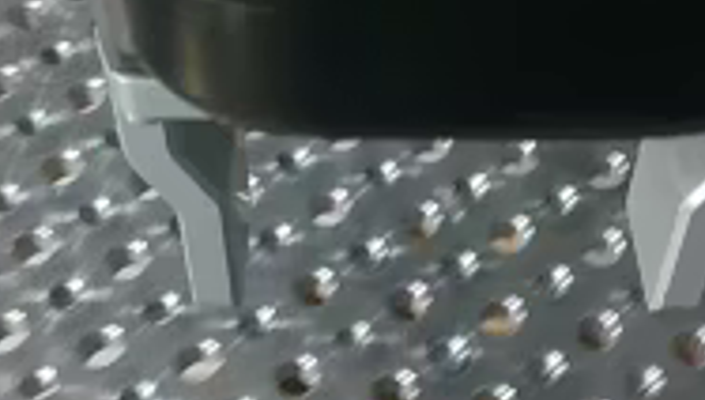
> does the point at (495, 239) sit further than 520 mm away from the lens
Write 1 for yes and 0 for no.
0
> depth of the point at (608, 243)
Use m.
~0.249 m
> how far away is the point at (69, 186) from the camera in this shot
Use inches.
~10.0 in
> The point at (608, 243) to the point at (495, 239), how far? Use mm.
~25 mm
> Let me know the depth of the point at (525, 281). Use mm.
~244 mm
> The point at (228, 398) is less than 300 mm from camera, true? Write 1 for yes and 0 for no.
1
